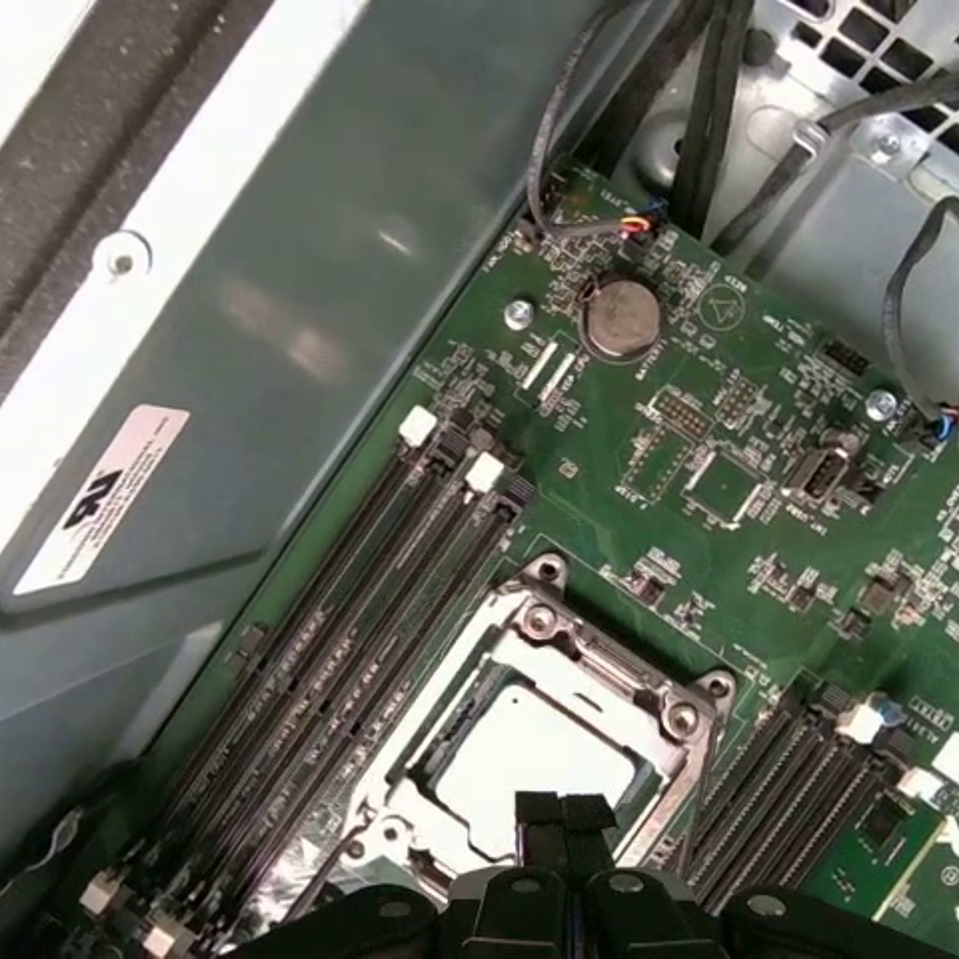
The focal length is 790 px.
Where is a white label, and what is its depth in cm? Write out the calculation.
Location: (78, 538)
Opposite edges: (45, 589), (165, 407)
Size in pixels = sqrt((165 - 45)**2 + (589 - 407)**2) = 218 px
Real size ~ 3.0 cm
Depth = focal length * real size / size in pixels = 790 * 3.0 / 218 = 10.9 cm
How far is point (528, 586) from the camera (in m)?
0.211
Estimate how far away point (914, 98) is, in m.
0.201
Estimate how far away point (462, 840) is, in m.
0.210
